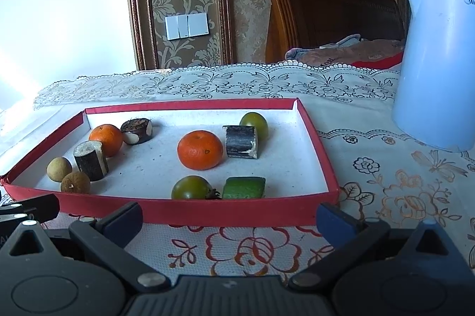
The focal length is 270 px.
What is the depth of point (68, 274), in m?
0.051
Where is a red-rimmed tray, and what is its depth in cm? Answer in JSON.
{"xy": [180, 209], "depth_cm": 18.4}
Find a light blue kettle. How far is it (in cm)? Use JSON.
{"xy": [446, 64], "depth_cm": 23.3}
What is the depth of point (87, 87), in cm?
59.5
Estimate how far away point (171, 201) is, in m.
0.179
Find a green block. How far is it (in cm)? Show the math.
Position in the image: (244, 187)
Endpoints: (223, 187), (264, 187)
Apparent size = 264 − 223 = 41 px
Actual size ≈ 3.0 cm
Depth = focal length × actual size / apparent size = 270 × 3.0 / 41 = 19.8 cm
